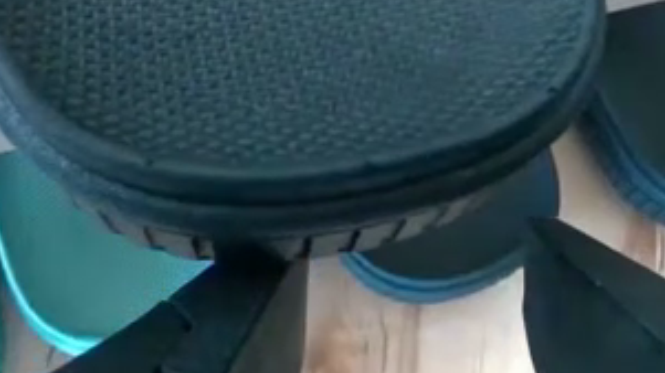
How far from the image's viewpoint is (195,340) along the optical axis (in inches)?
2.65

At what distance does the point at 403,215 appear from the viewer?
0.259ft

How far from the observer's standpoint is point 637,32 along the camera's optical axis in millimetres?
244

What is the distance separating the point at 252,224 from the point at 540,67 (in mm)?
37

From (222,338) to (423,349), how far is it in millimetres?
187

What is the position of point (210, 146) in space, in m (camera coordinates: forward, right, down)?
(0.075, -0.012, -0.004)

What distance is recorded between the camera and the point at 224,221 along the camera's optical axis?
0.076 metres

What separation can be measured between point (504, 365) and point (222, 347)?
197 millimetres

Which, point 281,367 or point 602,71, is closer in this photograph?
point 281,367

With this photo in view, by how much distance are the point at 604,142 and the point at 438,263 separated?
0.077 m

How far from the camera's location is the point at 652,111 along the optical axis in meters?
0.238

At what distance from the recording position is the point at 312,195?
0.076m

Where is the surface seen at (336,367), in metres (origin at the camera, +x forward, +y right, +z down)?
(0.243, 0.002, 0.060)

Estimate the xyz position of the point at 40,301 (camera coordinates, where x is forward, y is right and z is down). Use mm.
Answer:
(222, -88, 34)

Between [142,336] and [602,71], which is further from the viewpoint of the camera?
[602,71]

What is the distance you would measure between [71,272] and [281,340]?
16.1cm

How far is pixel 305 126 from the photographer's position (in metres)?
0.076

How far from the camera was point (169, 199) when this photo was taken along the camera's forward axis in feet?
0.249

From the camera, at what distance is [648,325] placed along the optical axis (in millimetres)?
70

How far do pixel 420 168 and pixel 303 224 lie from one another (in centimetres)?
1.4
